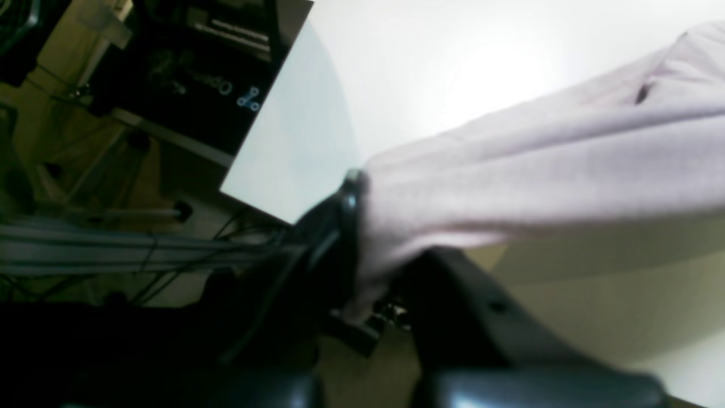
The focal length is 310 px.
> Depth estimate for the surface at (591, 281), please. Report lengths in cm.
23.0 cm.
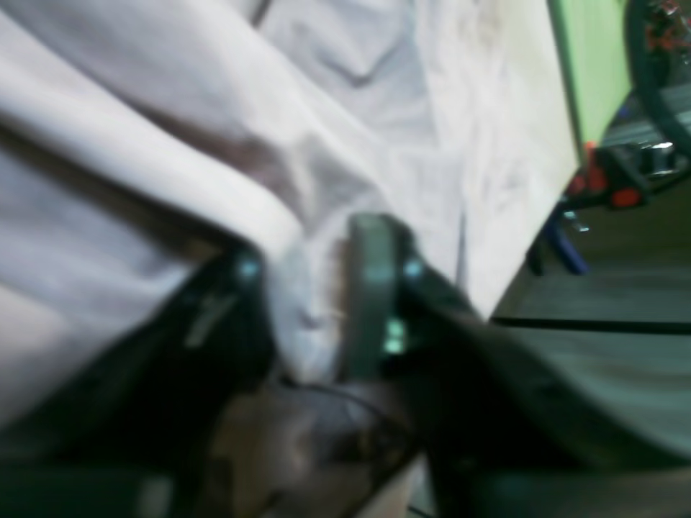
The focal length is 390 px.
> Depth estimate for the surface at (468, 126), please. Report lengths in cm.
24.8 cm.
